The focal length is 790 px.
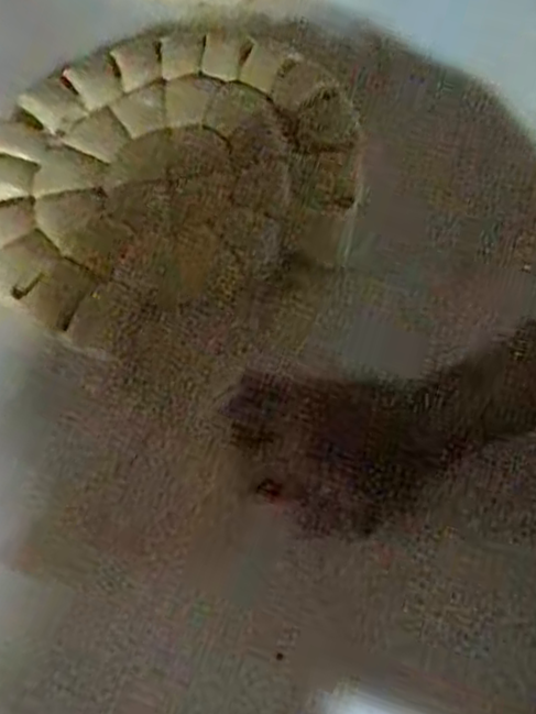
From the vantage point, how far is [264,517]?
20.32 inches

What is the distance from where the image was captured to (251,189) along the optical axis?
1.908ft

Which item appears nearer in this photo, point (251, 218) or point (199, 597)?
point (199, 597)

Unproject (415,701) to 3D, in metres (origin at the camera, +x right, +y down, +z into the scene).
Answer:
(0.089, 0.203, 0.497)

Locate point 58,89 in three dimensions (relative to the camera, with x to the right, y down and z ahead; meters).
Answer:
(-0.167, -0.214, 0.613)

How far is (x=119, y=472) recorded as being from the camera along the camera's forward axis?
20.51 inches

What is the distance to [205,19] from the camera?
2.066 ft

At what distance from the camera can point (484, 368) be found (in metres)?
0.487

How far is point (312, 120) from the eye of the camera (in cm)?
58.9

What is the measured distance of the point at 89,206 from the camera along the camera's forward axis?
576 millimetres

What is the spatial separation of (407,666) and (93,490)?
222 millimetres

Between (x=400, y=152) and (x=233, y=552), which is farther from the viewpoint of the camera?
(x=400, y=152)

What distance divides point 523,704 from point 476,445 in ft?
0.491

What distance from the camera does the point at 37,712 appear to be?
1.604 ft

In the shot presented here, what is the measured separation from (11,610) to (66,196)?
0.279 metres

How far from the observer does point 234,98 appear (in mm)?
603

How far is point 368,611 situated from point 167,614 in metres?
0.123

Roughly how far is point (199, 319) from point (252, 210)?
0.314 ft

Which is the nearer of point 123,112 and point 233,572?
point 233,572

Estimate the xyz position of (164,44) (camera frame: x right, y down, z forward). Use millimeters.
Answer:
(-85, -257, 623)

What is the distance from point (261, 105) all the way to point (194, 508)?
0.308 m
